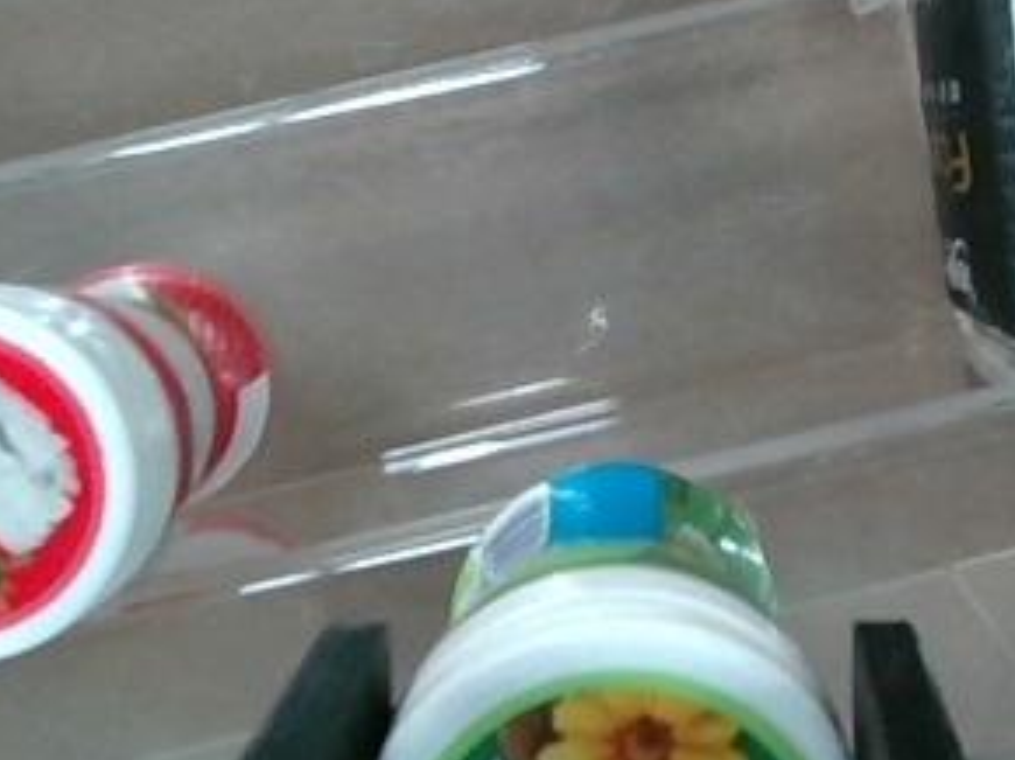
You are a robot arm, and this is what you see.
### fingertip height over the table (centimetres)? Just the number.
21.5

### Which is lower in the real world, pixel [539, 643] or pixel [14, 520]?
pixel [14, 520]

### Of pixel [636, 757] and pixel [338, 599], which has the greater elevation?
pixel [636, 757]

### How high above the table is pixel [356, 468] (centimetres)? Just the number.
0.0

